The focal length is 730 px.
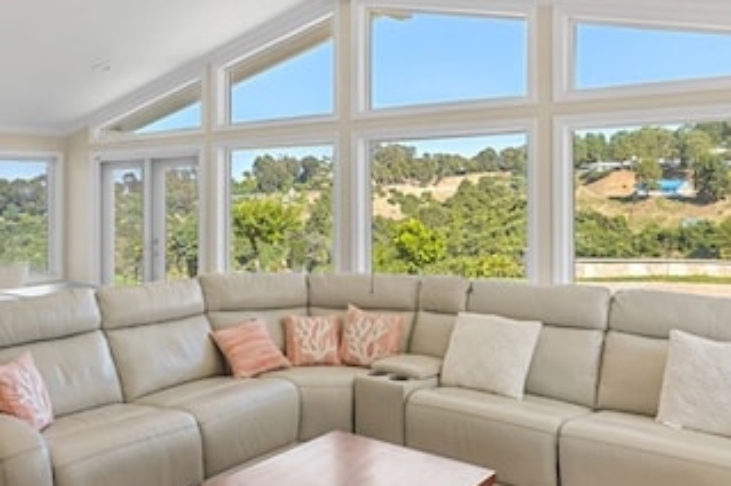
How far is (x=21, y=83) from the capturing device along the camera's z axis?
5.97 meters

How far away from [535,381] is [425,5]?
280 cm

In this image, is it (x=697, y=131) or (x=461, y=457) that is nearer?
(x=461, y=457)

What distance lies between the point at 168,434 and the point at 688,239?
328 cm

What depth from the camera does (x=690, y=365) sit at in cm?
359

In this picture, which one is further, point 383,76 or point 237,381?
point 383,76

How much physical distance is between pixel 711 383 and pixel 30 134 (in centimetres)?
668

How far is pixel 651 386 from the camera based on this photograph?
3.77m

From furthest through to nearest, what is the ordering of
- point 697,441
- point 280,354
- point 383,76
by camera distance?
point 383,76 > point 280,354 > point 697,441

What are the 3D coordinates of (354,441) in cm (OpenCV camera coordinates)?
(-7, 85, 325)

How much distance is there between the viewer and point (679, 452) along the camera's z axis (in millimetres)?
3240

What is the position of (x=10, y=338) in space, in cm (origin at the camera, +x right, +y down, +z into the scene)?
(-161, 44, 311)

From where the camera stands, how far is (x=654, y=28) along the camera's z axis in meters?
4.64

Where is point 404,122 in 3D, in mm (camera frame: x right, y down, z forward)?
(267, -913, 5543)

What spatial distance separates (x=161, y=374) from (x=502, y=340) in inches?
71.3

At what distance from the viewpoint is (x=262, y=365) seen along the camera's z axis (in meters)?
4.16

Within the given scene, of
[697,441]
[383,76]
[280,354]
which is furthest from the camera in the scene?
[383,76]

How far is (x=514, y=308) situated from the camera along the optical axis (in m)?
4.28

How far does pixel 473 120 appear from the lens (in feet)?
17.3

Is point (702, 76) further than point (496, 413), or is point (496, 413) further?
point (702, 76)

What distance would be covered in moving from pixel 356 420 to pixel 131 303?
1.36 meters

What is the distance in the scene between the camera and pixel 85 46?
215 inches

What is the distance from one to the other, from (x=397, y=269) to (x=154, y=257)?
2.81 m
